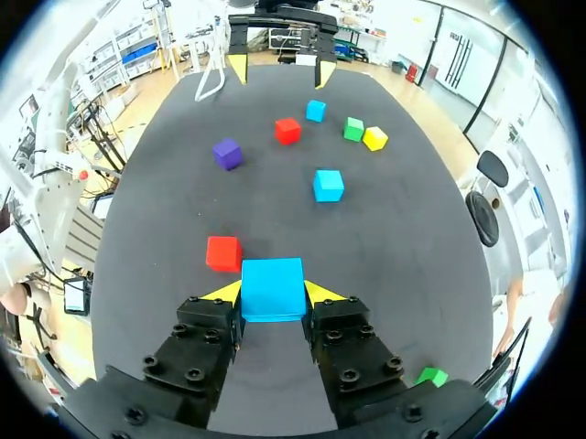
- more distant: the spot at pixel (x=173, y=83) or the blue cube @ (x=271, y=289): spot at pixel (x=173, y=83)
- the spot at pixel (x=294, y=262) camera depth (millimetres): 95
- the spot at pixel (x=294, y=262) to the blue cube @ (x=271, y=289) straight line (millimetres): 18
